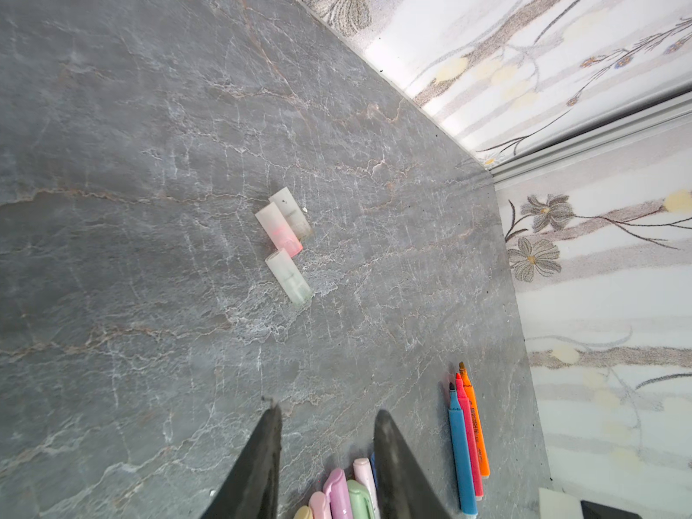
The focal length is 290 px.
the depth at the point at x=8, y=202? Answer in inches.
4.1 in

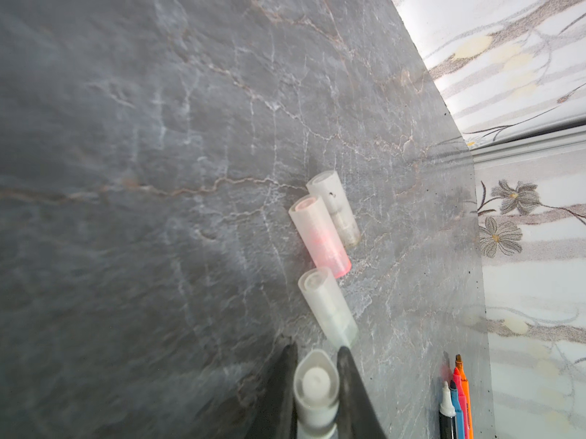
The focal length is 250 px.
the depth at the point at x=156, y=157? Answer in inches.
2.8 in

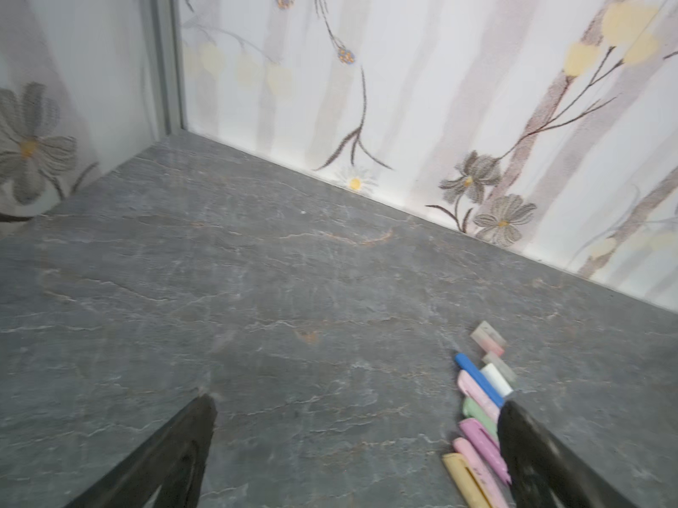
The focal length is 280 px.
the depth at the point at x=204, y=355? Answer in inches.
9.2 in

